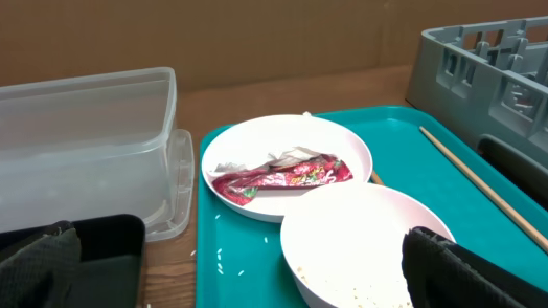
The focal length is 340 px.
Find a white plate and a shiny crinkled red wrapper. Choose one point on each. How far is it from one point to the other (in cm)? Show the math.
White plate: at (268, 134), depth ~ 44.3 cm
Shiny crinkled red wrapper: at (323, 170), depth ~ 34.8 cm
Difference across the image ~ 6.0 cm
Depth difference = 44.3 - 34.8 = 9.5 cm
Straight-line distance = sqrt(difference across the image**2 + depth difference**2) = sqrt(6.0**2 + 9.5**2) = 11.2 cm
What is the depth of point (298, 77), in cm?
64.0
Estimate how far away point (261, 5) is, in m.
0.569
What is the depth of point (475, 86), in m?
0.380
